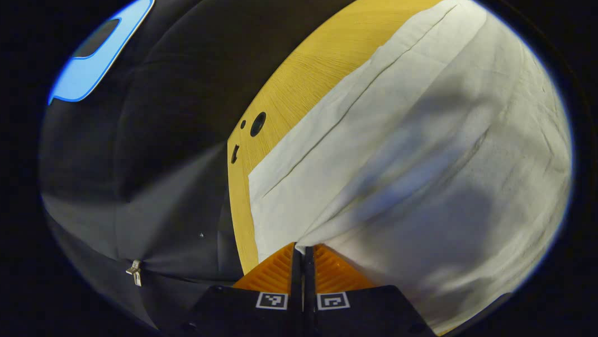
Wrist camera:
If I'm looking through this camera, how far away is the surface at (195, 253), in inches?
17.1 inches.
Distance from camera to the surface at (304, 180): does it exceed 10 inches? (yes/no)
No.
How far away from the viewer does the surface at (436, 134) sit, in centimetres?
9.2 centimetres.
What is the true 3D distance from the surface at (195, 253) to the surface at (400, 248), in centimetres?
57.8 centimetres.
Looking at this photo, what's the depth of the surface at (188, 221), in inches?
18.5 inches.
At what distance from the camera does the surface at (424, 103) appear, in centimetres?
10.1 centimetres.
